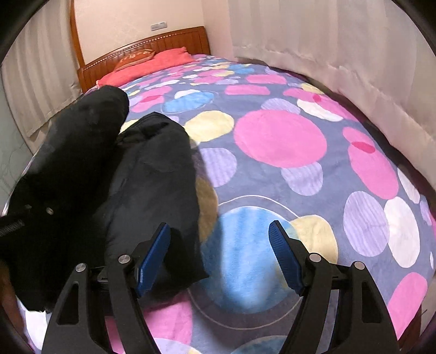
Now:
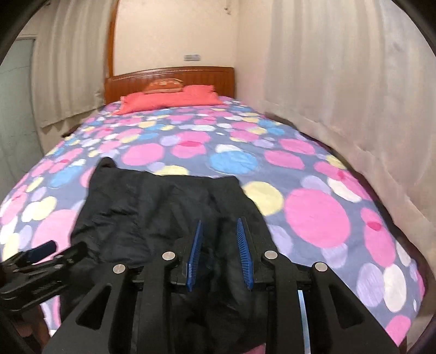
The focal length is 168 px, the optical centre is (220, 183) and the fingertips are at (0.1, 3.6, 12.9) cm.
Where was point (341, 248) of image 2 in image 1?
[313, 168]
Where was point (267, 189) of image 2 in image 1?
[217, 115]
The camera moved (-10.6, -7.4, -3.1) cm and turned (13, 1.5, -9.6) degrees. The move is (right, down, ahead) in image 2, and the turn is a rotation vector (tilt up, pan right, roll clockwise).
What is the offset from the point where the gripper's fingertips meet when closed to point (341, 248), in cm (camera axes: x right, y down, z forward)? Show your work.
In image 1: (313, 168)
Lens distortion: too large to triangulate
Estimated depth ≈ 23.5 cm
Right of the camera ≈ 22.6 cm
Down from the camera ≈ 12.3 cm
From the fingertips = (right, down, depth) − fingertips = (22.6, 12.3, 23.5) − (0.1, 3.6, 12.9) = (22.5, 8.7, 10.6) cm
Would the fingertips close on that exact spot? no
